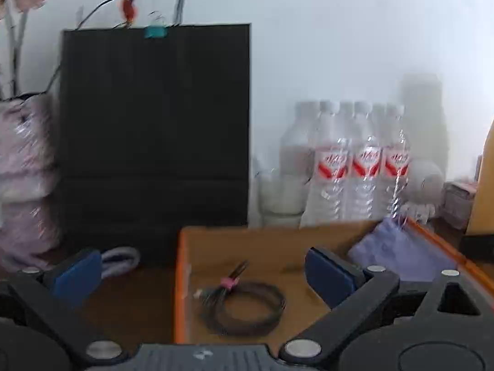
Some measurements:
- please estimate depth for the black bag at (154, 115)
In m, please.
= 0.416
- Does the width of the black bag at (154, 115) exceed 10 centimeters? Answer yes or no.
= Yes
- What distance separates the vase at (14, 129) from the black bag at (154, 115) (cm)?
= 19.3
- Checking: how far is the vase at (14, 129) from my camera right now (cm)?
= 40.4
